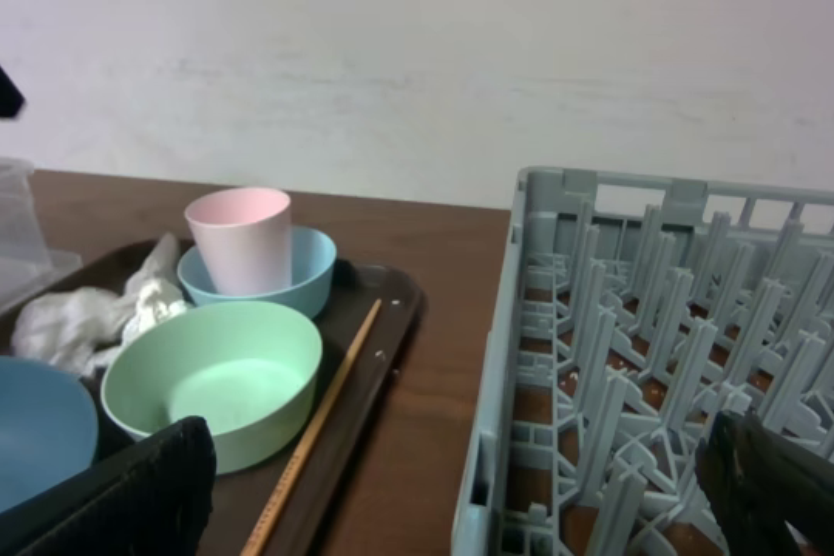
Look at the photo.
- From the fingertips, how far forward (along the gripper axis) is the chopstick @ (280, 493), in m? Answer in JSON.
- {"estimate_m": 0.119}
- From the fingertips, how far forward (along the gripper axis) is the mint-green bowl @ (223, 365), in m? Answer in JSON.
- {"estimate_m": 0.210}
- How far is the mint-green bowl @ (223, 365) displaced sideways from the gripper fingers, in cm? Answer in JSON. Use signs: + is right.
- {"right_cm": -15.5}
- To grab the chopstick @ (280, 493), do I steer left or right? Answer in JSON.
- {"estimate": "left"}
